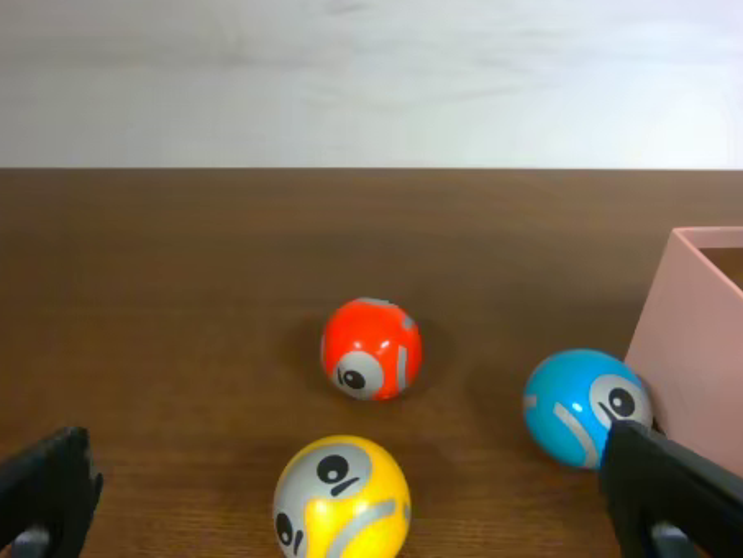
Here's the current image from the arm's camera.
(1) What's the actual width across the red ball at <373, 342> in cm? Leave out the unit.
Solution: 5.5
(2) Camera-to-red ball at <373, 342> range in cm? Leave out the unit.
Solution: 29.0
